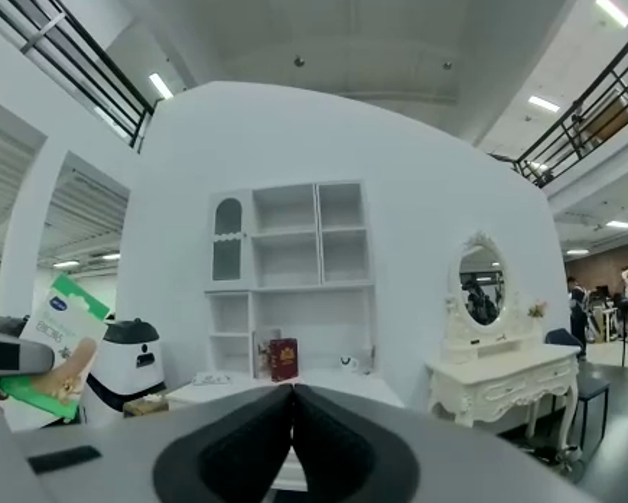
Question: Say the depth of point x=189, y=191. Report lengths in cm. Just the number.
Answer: 170.7

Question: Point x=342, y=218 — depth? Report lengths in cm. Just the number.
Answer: 155.4

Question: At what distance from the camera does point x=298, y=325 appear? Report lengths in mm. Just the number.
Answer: 1379

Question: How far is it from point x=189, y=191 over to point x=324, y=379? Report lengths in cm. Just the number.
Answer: 179.5

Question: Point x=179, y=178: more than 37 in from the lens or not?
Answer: yep

